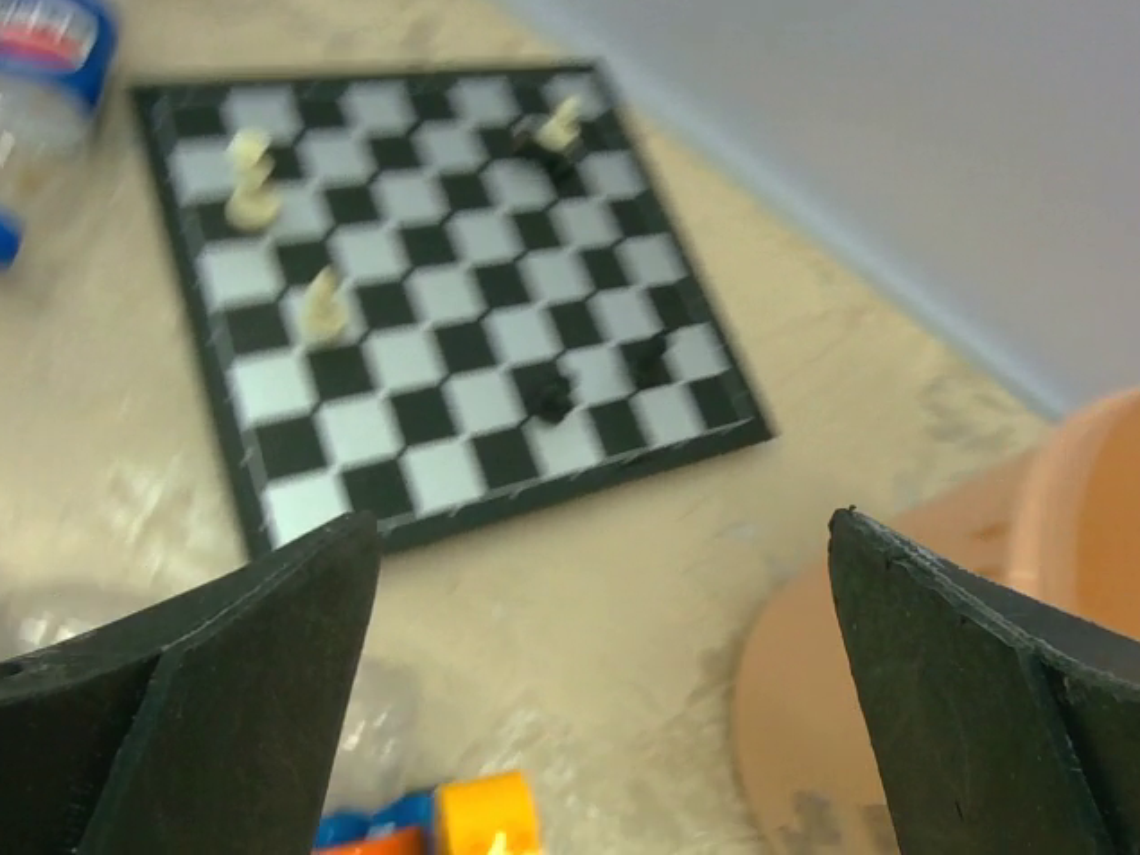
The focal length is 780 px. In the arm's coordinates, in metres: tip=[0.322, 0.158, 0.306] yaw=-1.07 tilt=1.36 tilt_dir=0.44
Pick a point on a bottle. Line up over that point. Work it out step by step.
Bottle: pixel (18, 108)
Going straight down, the gripper lands at: (424, 772)
Gap right in the image ≈ -0.249 m
Gap up in the image ≈ 0.288 m
Image right, in the arm's axes = (cos(yaw), sin(yaw)) = (cos(-1.07), sin(-1.07)) = (0.480, -0.877)
Image up, in the arm's axes = (-sin(yaw), cos(yaw)) = (0.877, 0.480)
Move = gap right · image right + gap up · image up = -0.249 · (0.480, -0.877) + 0.288 · (0.877, 0.480) = (0.133, 0.357) m
New position = tip + move = (0.322, 0.158) + (0.133, 0.357) = (0.455, 0.515) m
Distance to move = √(0.133² + 0.357²) = 0.381 m
Lined up to begin with (within 0.02 m)? 0.381 ≥ 0.02, so no
